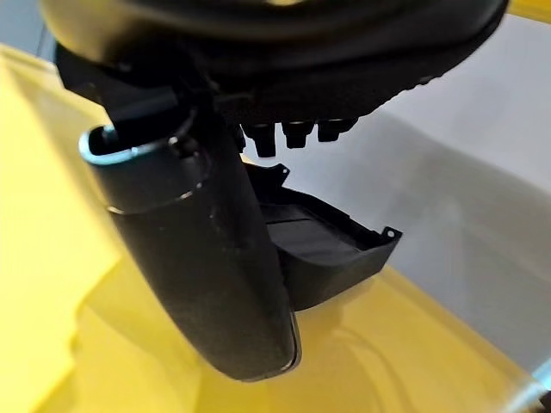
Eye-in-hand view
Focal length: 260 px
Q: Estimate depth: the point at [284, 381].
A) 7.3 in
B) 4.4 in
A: B)
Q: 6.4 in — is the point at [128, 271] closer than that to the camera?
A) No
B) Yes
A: B)
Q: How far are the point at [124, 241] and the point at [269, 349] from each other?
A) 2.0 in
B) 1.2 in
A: A)
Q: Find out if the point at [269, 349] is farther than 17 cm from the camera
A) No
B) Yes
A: A)
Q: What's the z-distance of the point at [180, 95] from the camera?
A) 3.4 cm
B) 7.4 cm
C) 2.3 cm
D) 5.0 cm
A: D)
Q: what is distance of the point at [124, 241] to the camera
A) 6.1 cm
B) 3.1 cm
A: A)
